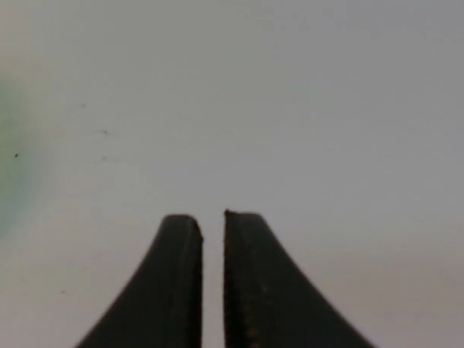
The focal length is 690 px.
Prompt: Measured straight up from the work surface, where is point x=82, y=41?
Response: 0.000m.

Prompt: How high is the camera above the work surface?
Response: 0.255m.

